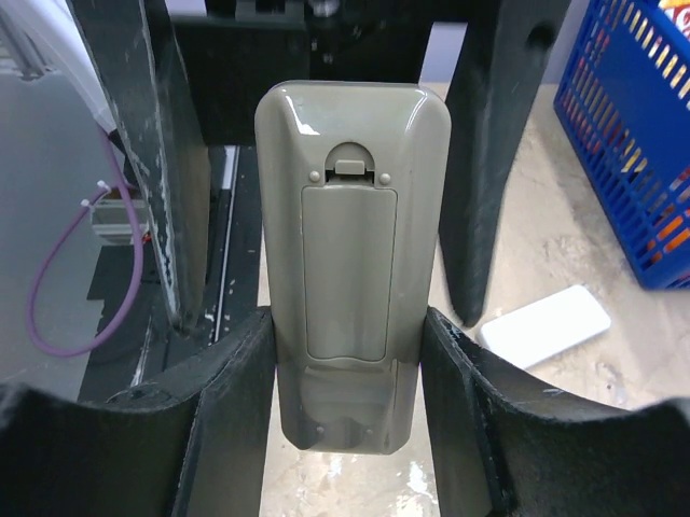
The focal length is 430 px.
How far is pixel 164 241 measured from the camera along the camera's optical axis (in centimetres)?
10.9

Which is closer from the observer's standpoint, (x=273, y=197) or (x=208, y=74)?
(x=273, y=197)

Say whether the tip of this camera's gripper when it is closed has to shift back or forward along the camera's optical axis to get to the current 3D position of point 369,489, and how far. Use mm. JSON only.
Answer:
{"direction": "forward", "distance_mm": 193}

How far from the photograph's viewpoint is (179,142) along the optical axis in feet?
0.371

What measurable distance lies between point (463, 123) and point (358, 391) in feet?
0.287

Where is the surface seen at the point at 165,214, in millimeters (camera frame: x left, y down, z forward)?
(48, -13, 108)

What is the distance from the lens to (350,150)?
0.102m

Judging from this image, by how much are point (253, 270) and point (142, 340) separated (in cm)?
12.5

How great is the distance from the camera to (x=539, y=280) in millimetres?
461

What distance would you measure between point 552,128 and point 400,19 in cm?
55.4

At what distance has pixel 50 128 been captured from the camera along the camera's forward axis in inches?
21.30

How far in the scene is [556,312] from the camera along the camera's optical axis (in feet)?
1.382

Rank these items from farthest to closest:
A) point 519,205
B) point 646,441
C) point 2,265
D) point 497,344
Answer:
point 519,205, point 2,265, point 497,344, point 646,441

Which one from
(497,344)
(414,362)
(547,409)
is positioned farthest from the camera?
(497,344)

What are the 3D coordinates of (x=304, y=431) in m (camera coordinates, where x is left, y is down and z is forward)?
(0.017, 0.056, 0.143)

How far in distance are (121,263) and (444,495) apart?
43.1cm

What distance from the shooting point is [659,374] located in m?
0.409

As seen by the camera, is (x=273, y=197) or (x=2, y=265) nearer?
(x=273, y=197)

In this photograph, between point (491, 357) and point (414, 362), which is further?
point (414, 362)

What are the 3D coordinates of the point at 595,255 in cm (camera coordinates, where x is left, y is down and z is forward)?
(-27.8, -1.1, 48.4)

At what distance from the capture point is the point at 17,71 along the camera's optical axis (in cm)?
60.0

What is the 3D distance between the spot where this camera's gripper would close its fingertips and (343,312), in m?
0.029

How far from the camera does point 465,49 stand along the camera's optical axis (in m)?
0.123

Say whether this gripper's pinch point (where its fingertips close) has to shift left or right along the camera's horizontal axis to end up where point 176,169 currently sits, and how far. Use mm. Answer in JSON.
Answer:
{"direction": "left", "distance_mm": 44}

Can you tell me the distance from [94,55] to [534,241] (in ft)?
1.564

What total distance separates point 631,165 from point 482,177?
450 mm

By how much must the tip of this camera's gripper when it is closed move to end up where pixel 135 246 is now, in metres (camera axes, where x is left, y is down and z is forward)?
(0.190, -0.035, 0.221)
